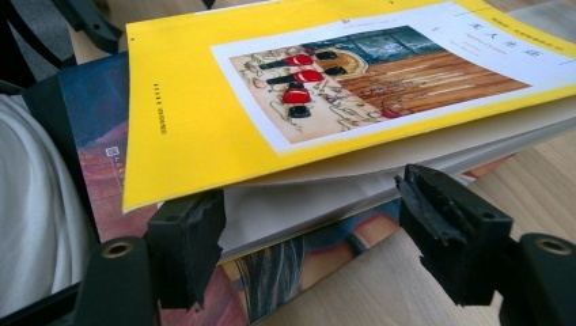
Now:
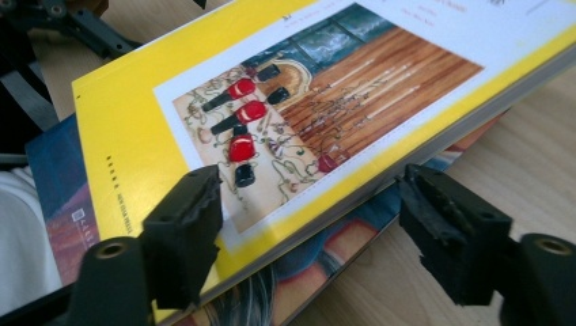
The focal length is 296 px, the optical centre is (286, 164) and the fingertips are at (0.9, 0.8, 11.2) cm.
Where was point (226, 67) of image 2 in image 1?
[285, 44]
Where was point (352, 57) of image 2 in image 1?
[406, 61]
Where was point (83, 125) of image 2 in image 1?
[134, 59]
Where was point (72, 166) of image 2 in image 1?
[109, 103]
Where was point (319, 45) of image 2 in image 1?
[375, 46]
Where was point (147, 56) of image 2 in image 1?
[206, 21]
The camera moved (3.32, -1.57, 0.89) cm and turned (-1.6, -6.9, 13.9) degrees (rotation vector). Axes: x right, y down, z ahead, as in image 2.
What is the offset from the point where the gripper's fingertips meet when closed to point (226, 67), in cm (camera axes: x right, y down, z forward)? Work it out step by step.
Same point in image 1: (285, 44)
Lens distortion: small
Corrected for the turn = (285, 44) rotated by (1.6, 6.9, -13.9) degrees = (290, 34)
Parallax in x = 290 - 226 = 64 px
Pixels from centre = 290 - 286 = 4 px
Depth = (focal length * move right - pixels from centre * move ahead) / parallax = (296 * 3.32 - 4 * 0.89) / 64 = (982.72 - 3.56) / 64 = 979.16 / 64 = 15.3 cm
Right of the camera = (x - centre x) * depth / focal length = (226 - 286) * 15.3 / 296 = -3.1 cm
Down from the camera = (y - centre y) * depth / focal length = (67 - 164) * 15.3 / 296 = -5.0 cm
From the fingertips = (right, down, depth) - fingertips = (-3.1, -5.0, 15.3) - (0.9, 0.8, 11.2) = (-4.0, -5.8, 4.1) cm
If I closed now, would that point be between the fingertips? no
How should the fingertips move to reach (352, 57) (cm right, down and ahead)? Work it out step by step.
Same point in image 1: (406, 61)
Lens distortion: small
Corrected for the turn = (406, 61) rotated by (1.6, 6.9, -13.9) degrees = (419, 14)
Parallax in x = 419 - 352 = 67 px
Pixels from centre = 419 - 286 = 133 px
Depth = (focal length * move right - pixels from centre * move ahead) / parallax = (296 * 3.32 - 133 * 0.89) / 67 = (982.72 - 118.37) / 67 = 864.35 / 67 = 12.9 cm
Right of the camera = (x - centre x) * depth / focal length = (352 - 286) * 12.9 / 296 = 2.9 cm
Down from the camera = (y - centre y) * depth / focal length = (57 - 164) * 12.9 / 296 = -4.7 cm
From the fingertips = (right, down, depth) - fingertips = (2.9, -4.7, 12.9) - (0.9, 0.8, 11.2) = (2.0, -5.5, 1.7) cm
If I closed now, would that point be between the fingertips? no
